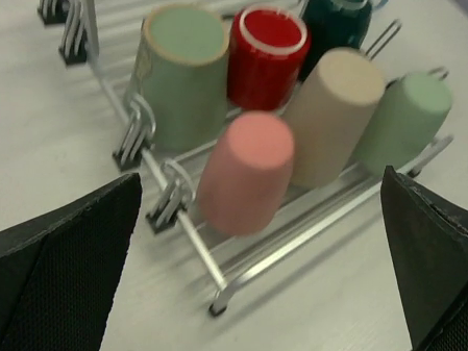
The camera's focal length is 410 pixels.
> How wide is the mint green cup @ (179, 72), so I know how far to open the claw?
about 0.084 meters
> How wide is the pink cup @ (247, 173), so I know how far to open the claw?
about 0.066 meters
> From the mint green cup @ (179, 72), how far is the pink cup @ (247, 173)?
about 0.103 meters
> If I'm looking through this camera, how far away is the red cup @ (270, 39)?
about 0.403 meters
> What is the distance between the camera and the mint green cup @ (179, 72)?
about 0.332 meters
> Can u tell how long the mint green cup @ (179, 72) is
about 0.137 meters
